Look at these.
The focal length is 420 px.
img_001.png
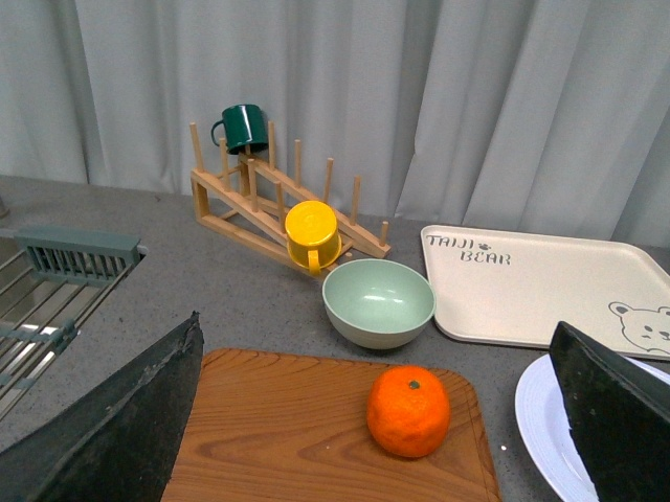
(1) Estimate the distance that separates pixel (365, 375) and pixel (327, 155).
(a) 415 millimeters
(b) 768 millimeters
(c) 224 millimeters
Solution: a
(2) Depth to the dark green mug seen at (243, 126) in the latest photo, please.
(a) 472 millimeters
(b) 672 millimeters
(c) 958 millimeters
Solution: b
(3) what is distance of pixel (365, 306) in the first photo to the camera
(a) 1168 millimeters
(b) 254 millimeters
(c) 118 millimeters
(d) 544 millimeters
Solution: d
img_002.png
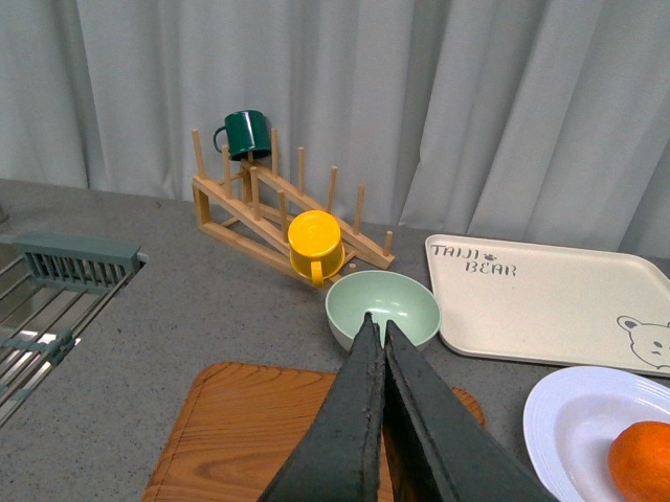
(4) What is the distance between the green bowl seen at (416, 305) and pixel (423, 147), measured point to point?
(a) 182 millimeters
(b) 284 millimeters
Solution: b
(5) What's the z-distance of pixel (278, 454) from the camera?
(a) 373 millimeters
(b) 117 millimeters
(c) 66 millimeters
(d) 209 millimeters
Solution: a
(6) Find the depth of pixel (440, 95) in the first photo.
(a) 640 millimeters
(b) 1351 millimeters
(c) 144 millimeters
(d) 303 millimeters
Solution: a
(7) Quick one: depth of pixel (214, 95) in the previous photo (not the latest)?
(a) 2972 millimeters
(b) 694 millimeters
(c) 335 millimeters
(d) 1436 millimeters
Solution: b
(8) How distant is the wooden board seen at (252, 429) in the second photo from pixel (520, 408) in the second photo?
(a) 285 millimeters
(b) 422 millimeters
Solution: a
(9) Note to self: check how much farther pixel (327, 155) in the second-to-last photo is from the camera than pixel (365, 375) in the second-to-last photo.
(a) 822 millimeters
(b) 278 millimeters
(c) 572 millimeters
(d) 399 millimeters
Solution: b
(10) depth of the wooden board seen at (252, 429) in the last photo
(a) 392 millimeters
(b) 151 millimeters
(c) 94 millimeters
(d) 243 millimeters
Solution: a
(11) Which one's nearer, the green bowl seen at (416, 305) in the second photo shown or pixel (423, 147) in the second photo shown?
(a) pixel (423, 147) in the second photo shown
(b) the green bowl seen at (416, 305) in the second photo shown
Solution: b
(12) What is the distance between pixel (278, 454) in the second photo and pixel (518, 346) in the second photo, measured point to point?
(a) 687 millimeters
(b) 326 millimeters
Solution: b
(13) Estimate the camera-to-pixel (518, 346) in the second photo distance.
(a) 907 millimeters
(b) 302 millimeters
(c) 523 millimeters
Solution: c
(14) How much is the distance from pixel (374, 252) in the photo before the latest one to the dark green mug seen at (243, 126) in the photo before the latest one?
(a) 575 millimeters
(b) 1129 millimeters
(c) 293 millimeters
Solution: c
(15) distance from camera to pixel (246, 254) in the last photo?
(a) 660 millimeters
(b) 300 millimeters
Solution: a
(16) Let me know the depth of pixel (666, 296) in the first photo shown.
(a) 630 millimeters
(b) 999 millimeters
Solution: a
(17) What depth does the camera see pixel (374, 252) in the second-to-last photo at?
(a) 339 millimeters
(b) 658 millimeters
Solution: b
